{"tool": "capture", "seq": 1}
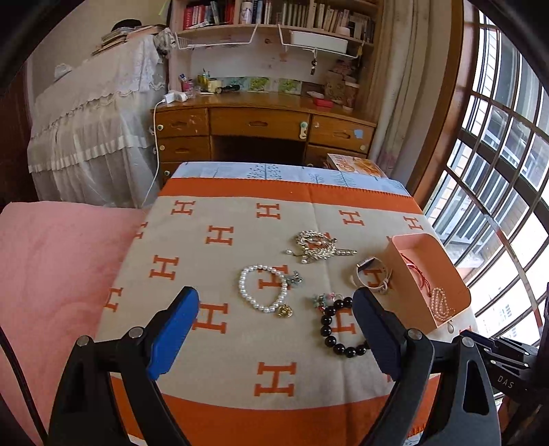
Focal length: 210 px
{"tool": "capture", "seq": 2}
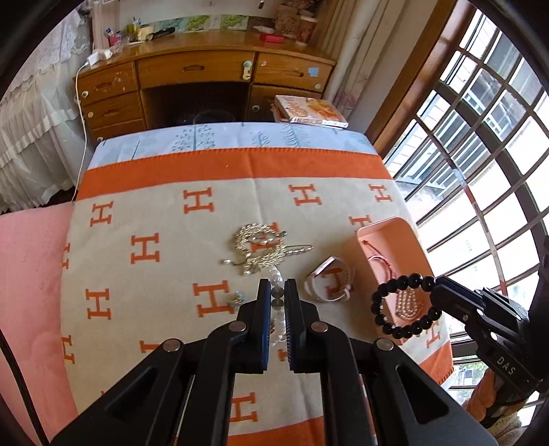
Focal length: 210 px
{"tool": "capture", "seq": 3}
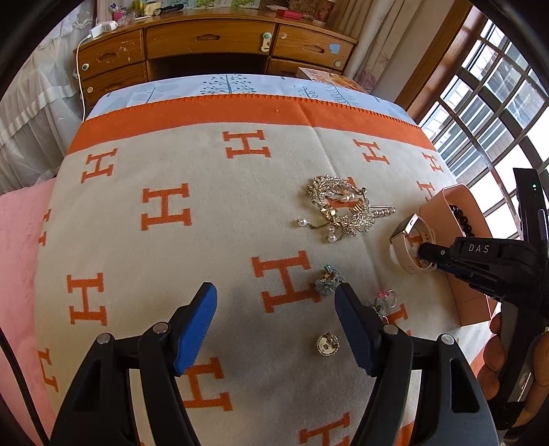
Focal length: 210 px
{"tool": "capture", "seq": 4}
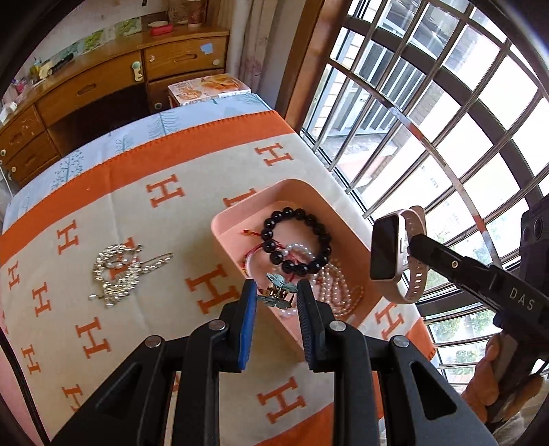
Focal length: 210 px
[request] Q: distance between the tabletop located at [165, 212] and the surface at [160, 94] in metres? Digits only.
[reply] 0.757
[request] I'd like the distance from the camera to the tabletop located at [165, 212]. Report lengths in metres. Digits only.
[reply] 0.243
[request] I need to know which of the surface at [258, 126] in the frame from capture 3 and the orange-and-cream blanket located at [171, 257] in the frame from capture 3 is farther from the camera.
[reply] surface at [258, 126] in the frame from capture 3
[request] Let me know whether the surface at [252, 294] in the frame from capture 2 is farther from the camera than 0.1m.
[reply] Yes.
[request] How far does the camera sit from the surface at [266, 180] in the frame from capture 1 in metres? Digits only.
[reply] 0.489
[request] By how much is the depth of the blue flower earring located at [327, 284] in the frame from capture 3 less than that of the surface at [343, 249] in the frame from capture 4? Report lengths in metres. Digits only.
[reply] 0.095
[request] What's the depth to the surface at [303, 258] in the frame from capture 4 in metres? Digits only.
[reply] 0.248
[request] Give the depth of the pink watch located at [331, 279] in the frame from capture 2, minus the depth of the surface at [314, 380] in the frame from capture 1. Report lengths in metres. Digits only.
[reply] 0.085
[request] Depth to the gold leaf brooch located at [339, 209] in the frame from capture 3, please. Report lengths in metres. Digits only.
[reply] 0.200
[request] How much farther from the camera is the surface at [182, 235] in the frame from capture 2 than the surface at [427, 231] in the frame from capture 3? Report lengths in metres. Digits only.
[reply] 0.068
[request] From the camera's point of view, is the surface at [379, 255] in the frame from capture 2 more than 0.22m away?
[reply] Yes.
